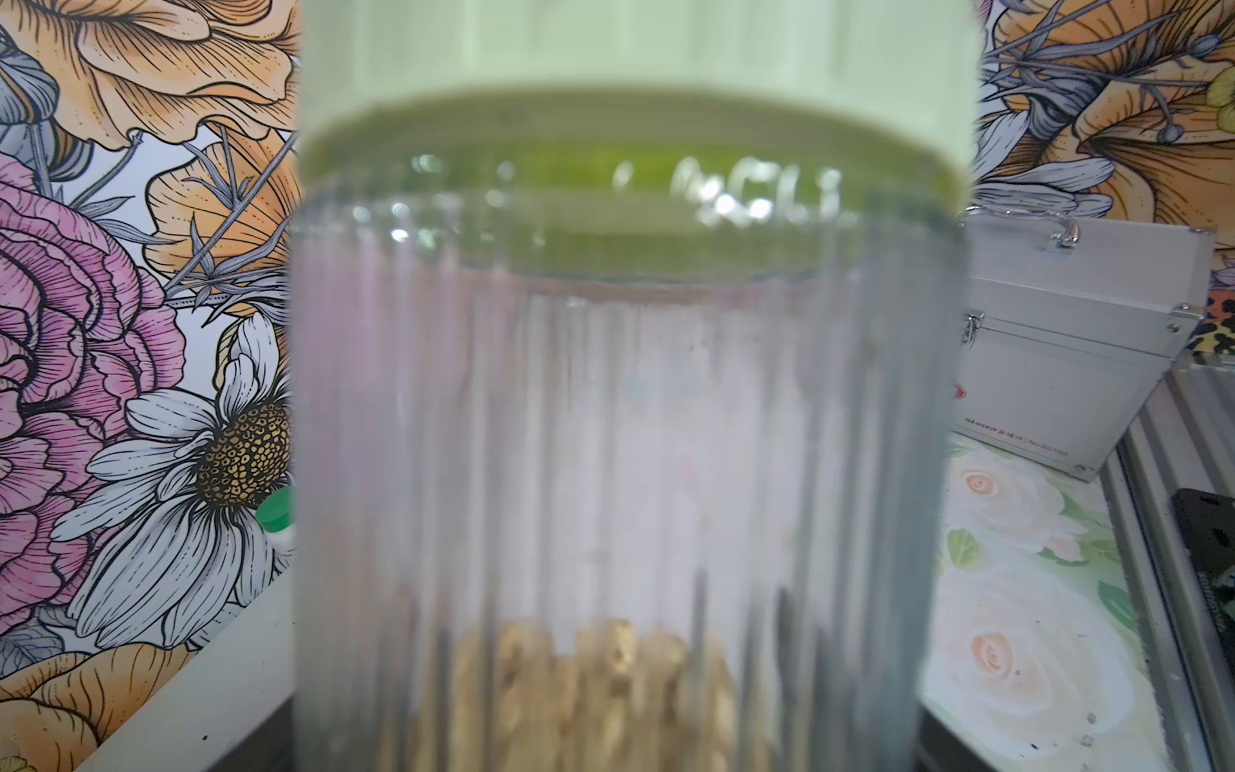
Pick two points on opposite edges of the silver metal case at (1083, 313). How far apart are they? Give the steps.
True span ~ 22.3 cm
Endpoints: (1071, 474), (1091, 218)
Apparent span = sqrt((1091 - 1071)**2 + (474 - 218)**2) = 257 px
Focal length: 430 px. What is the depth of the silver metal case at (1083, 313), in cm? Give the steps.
Depth = focal length * true span / apparent span = 430 * 22.3 / 257 = 37.3 cm
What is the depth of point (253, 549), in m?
0.467
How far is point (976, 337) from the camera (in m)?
0.398
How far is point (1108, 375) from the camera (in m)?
0.349
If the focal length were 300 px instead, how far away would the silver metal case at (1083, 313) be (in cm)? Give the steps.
Depth = focal length * true span / apparent span = 300 * 22.3 / 257 = 26.0 cm
